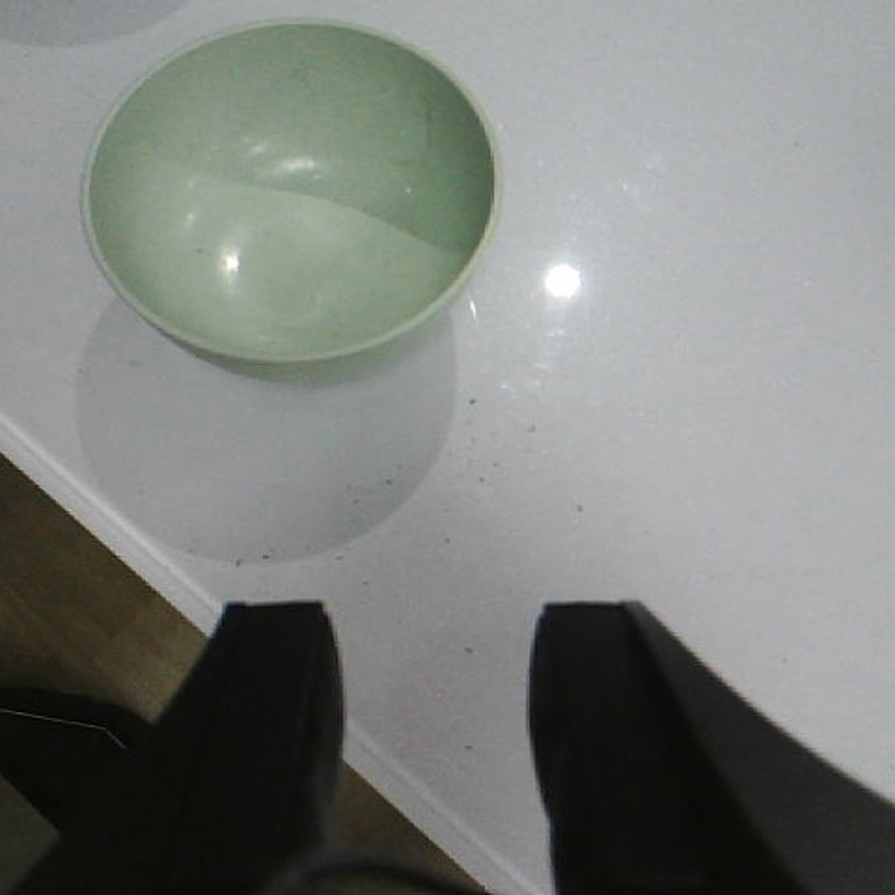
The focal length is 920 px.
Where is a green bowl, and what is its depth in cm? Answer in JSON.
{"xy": [289, 185], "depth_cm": 34.5}
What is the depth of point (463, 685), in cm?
29.4
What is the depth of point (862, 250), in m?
0.36
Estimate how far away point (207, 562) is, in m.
0.31
